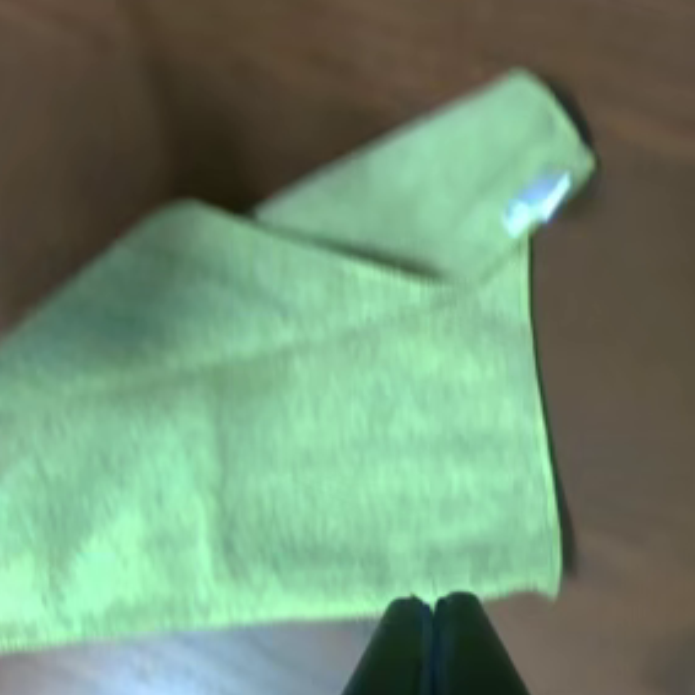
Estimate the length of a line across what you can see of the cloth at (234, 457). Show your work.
Actual size: about 19.5 cm
Edges: (205, 204), (253, 621)
Size in pixels = sqrt((253 - 205)^2 + (621 - 204)^2) = 420 px
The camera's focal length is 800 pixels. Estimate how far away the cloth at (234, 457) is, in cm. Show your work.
Distance from the camera = focal length * actual size / size in pixels = 800 * 19.5 / 420 = 37.1 cm
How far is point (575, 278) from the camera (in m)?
0.35
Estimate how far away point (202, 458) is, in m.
0.36
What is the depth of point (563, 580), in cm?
32.7
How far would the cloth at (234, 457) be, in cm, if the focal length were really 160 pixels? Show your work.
Distance from the camera = focal length * actual size / size in pixels = 160 * 19.5 / 420 = 7.4 cm
